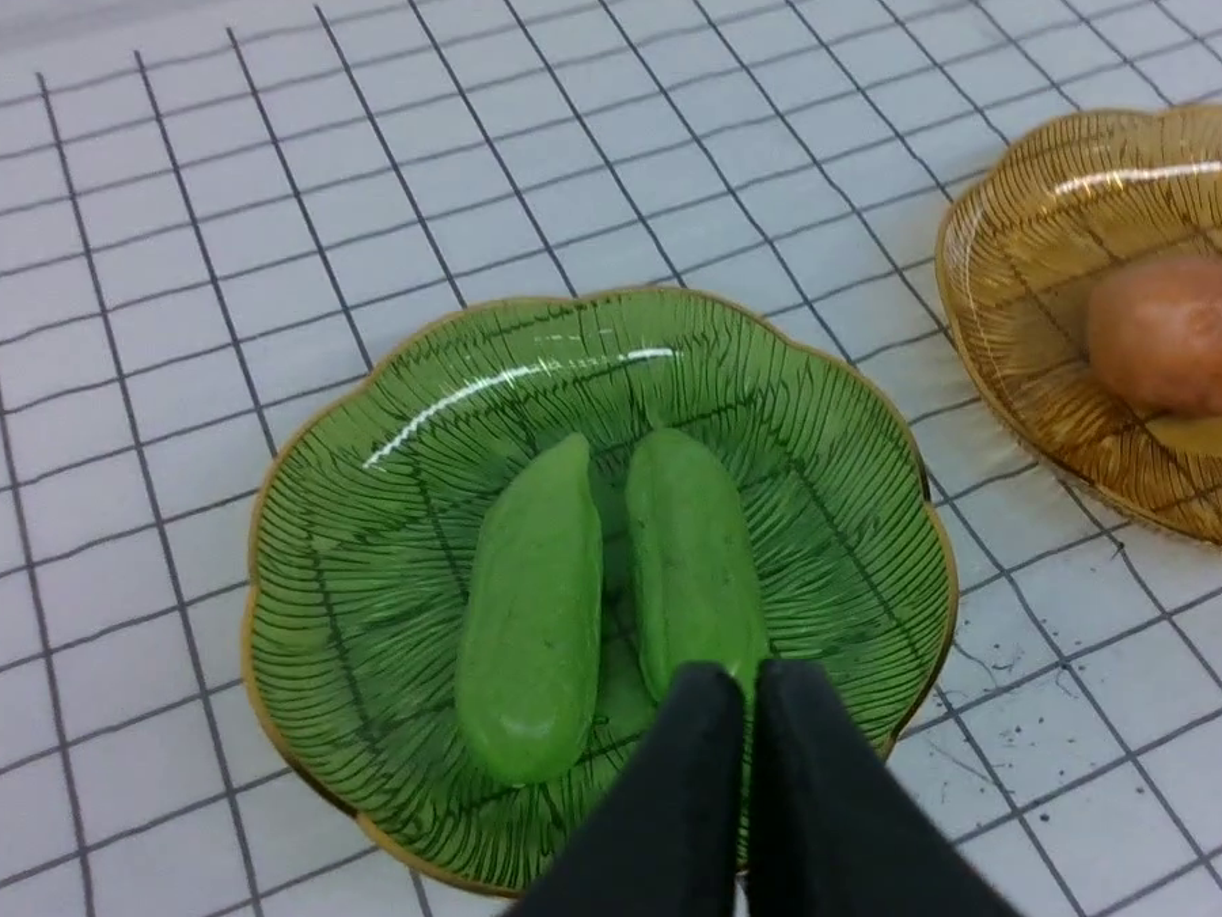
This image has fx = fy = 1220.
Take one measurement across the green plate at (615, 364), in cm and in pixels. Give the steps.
True span ≈ 24.5 cm
Opposite edges: (249, 692), (913, 442)
Span in pixels = √((913 - 249)² + (692 - 442)²) = 710 px
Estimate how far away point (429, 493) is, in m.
0.476
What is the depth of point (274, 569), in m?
0.427
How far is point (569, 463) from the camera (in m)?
0.441
